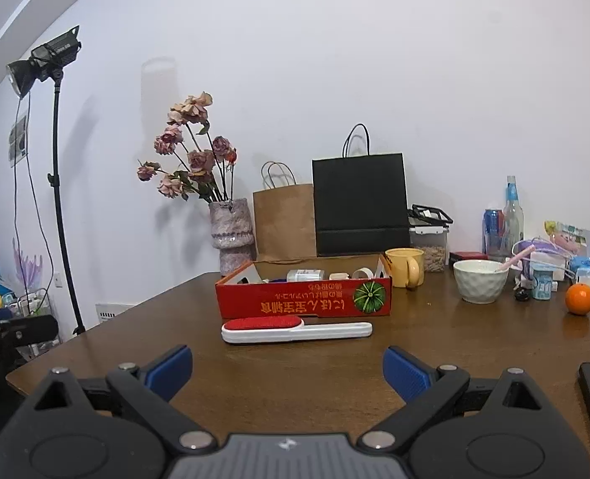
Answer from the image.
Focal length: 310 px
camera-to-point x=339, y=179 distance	0.84 metres
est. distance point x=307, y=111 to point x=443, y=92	0.44 metres
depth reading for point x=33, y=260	1.54 metres
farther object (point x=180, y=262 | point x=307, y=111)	point x=180, y=262
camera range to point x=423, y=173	0.86 metres
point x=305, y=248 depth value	0.91 metres
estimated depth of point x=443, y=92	0.80 metres
